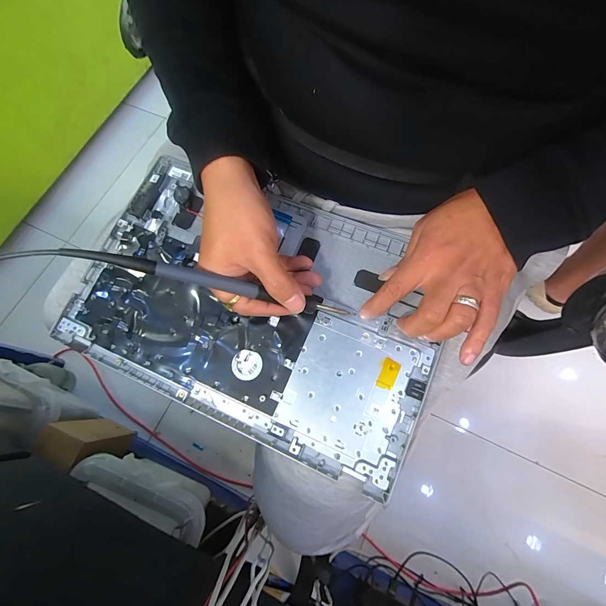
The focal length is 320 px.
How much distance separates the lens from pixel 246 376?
0.308m

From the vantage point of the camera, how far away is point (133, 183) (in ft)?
4.006

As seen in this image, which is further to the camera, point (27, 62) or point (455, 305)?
point (27, 62)

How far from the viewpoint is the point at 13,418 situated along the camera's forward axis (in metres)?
0.528

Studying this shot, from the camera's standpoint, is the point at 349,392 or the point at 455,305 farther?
the point at 349,392

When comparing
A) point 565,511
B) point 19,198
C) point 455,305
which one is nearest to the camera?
point 455,305

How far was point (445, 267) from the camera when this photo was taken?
26.5 cm

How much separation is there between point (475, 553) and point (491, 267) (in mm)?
866

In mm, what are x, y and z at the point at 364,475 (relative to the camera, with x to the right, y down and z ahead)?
(53, 149, 274)

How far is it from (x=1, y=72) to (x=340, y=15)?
3.834 ft

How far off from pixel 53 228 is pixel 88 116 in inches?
16.43

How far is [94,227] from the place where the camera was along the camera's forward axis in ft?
3.740

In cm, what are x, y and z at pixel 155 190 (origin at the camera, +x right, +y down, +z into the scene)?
(-17.0, -12.9, 36.8)

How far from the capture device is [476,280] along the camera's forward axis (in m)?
0.264

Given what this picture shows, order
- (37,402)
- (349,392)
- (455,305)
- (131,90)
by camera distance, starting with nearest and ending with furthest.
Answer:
(455,305)
(349,392)
(37,402)
(131,90)

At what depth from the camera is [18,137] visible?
0.962 meters

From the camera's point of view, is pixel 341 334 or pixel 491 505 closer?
pixel 341 334

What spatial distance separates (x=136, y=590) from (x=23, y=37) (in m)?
1.364

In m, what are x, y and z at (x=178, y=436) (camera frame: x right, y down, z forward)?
(-0.343, 0.370, 0.866)

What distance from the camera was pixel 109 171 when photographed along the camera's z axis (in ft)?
3.875

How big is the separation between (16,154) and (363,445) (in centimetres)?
129.9

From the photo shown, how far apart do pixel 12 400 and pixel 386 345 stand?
640mm

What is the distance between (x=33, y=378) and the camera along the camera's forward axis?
61.5 centimetres
